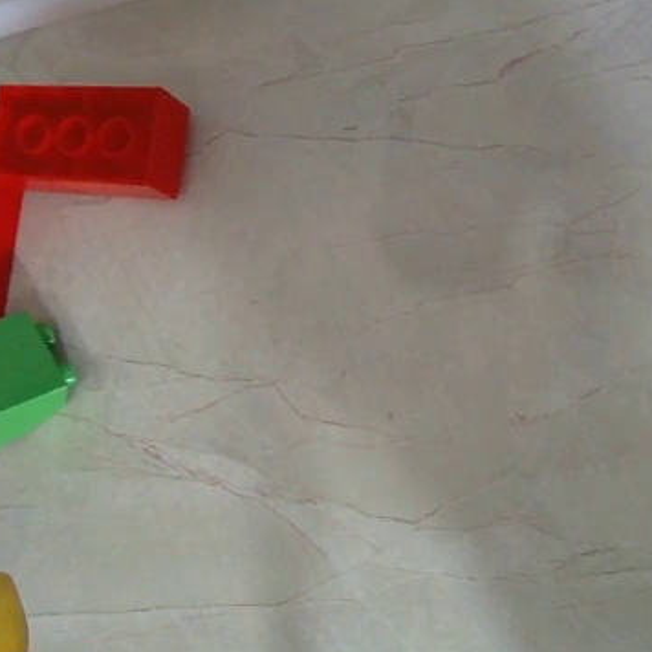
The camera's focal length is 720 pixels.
Would a gripper nudging the green block at pixel (11, 381) straight to the image's closest side edge push it left or right?
left
Which side should I shove the red lego at pixel (72, 138) from, left or right, so it slides out of the frame across the more distant side edge?
left
From the camera's view, to which side is the gripper displaced from the green block at pixel (11, 381), right or left?
right
